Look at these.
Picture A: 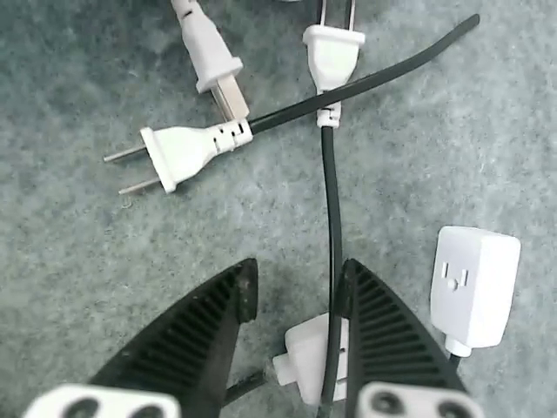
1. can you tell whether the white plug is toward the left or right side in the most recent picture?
right
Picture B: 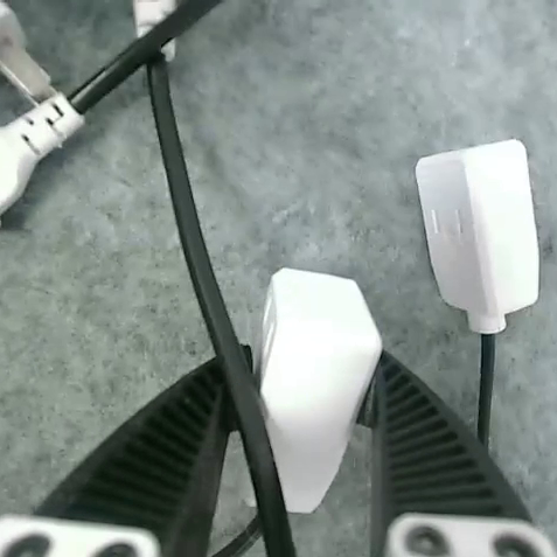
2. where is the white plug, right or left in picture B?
right
